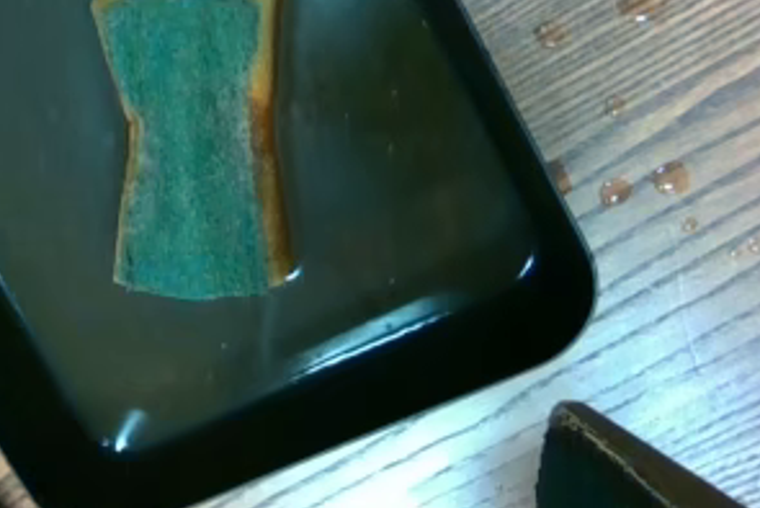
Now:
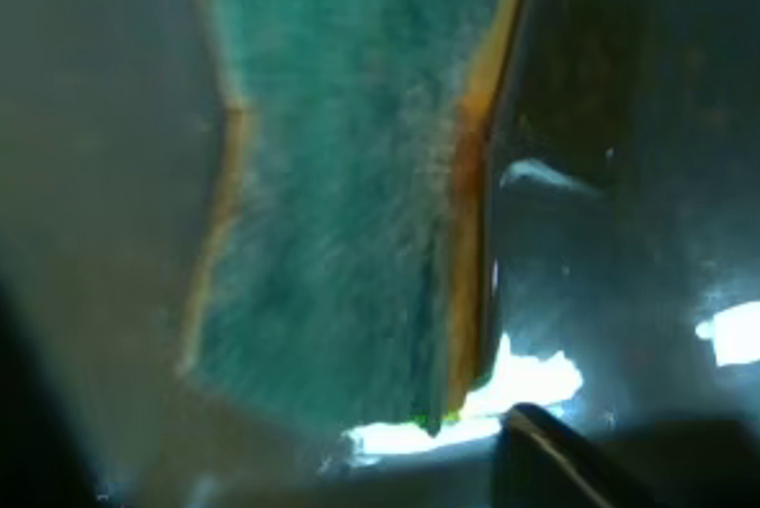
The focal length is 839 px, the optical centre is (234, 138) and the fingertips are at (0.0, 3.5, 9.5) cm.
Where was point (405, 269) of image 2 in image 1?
[234, 194]
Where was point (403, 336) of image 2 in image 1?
[238, 234]
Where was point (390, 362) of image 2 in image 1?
[232, 250]
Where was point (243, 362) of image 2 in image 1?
[149, 266]
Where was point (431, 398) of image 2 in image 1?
[258, 269]
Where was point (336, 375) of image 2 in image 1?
[201, 262]
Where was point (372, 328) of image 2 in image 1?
[219, 231]
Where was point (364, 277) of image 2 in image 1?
[210, 200]
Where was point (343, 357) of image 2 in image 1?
[204, 250]
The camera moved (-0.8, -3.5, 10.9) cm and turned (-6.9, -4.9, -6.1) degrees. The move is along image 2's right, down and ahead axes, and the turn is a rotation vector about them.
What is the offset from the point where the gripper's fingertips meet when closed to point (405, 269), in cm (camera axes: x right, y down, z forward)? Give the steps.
Same point in image 1: (234, 194)
Lens distortion: small
Without the rotation = (234, 194) rotated by (6.9, 4.9, 6.1) degrees = (305, 96)
Shift in y = 96 - 269 = -173 px
Pixels from centre = 96 - 138 = -42 px
Depth = (focal length * move down - pixels from centre * move ahead) / shift = (839 * (-3.5) - (-42) * 10.9) / (-173) = (-2936.5 - (-457.8)) / (-173) = -2478.7 / (-173) = 14.3 cm
Right of the camera = (x - centre x) * depth / focal length = (405 - 234) * 14.3 / 839 = 2.9 cm
Down from the camera = (y - centre y) * depth / focal length = (269 - 138) * 14.3 / 839 = 2.2 cm
From the fingertips = (right, down, depth) - fingertips = (2.9, 2.2, 14.3) - (0.0, 3.5, 9.5) = (2.9, -1.3, 4.8) cm
Would closing now pinch that exact spot? no
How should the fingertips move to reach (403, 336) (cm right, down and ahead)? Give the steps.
Same point in image 1: (238, 234)
Lens distortion: small
Without the rotation = (238, 234) rotated by (6.9, 4.9, 6.1) degrees = (305, 137)
Shift in y = 137 - 336 = -199 px
Pixels from centre = 137 - 138 = -1 px
Depth = (focal length * move down - pixels from centre * move ahead) / shift = (839 * (-3.5) - (-1) * 10.9) / (-199) = (-2936.5 - (-10.9)) / (-199) = -2925.6 / (-199) = 14.7 cm
Right of the camera = (x - centre x) * depth / focal length = (403 - 234) * 14.7 / 839 = 3.0 cm
Down from the camera = (y - centre y) * depth / focal length = (336 - 138) * 14.7 / 839 = 3.5 cm
From the fingertips = (right, down, depth) - fingertips = (3.0, 3.5, 14.7) - (0.0, 3.5, 9.5) = (3.0, 0.0, 5.2) cm
Would closing now pinch that exact spot? no
